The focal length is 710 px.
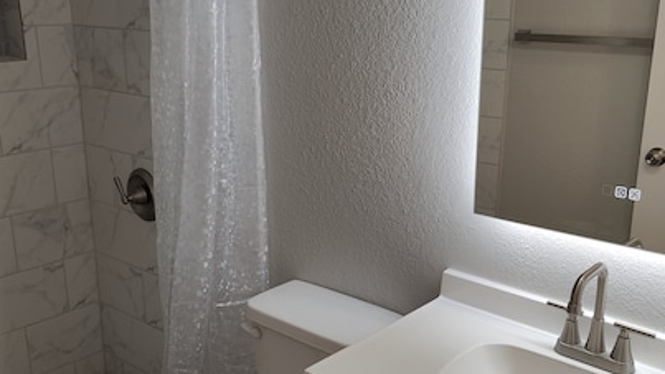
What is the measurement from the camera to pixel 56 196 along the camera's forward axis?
250 cm

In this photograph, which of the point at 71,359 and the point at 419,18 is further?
the point at 71,359

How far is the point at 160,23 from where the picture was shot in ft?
6.18

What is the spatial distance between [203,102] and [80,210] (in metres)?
1.00

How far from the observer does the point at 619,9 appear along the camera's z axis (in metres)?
1.30

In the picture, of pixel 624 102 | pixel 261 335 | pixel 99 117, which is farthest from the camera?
pixel 99 117

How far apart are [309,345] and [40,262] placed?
1319 millimetres

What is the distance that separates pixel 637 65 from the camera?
4.23 feet

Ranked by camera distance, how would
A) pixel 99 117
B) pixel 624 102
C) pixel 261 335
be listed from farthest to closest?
pixel 99 117 > pixel 261 335 > pixel 624 102

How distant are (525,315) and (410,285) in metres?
0.32

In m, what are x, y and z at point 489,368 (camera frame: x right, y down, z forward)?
(0.31, 0.36, 1.37)

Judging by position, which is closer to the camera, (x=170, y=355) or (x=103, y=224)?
(x=170, y=355)

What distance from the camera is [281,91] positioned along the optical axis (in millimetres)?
1861

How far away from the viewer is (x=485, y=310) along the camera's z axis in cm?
152

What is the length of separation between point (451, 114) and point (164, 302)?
100cm

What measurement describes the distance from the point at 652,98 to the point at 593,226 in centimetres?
27

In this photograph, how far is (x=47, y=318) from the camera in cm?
257

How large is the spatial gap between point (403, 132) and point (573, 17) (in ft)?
1.47

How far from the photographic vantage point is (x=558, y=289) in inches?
56.2

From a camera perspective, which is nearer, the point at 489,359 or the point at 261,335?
the point at 489,359

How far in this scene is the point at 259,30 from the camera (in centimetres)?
186

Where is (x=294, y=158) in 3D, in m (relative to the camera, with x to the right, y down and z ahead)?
(-0.10, -0.07, 1.87)

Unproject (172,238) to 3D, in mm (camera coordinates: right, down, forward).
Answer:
(-443, 143, 1975)
